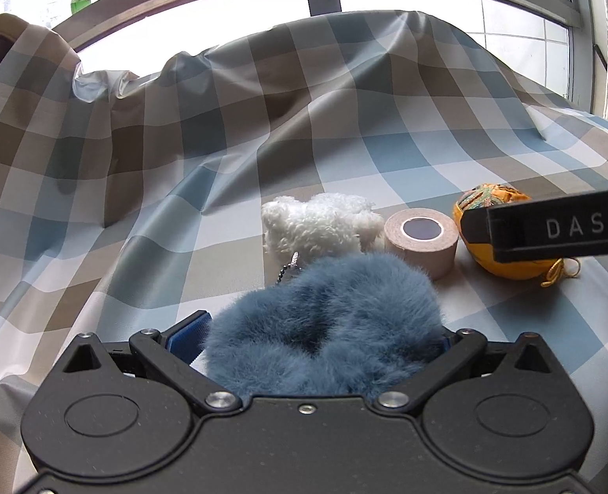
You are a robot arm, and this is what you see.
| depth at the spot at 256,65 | 35.0 cm. |
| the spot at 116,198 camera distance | 32.7 cm. |
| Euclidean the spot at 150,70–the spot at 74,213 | 24.2 cm. |
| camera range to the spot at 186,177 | 30.1 cm. |
